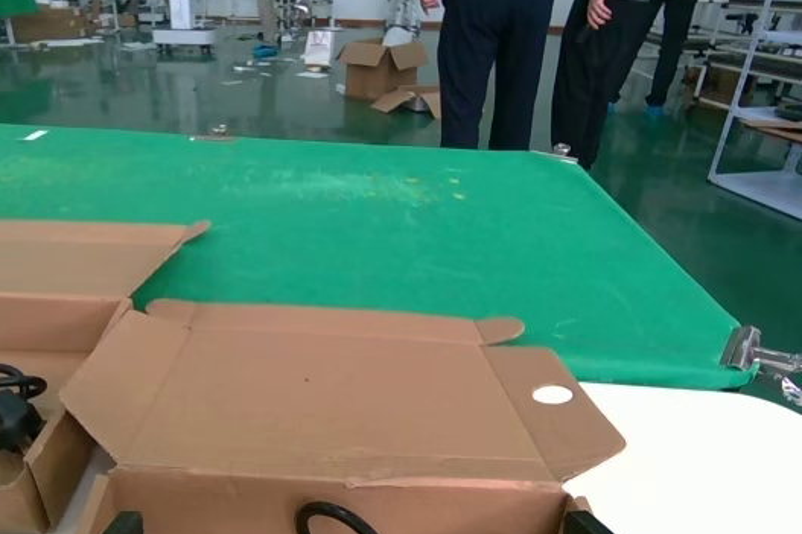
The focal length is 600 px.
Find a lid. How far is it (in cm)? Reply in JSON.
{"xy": [204, 388], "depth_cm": 38.1}
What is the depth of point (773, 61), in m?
2.938
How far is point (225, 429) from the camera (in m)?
0.343
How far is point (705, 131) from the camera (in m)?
3.892
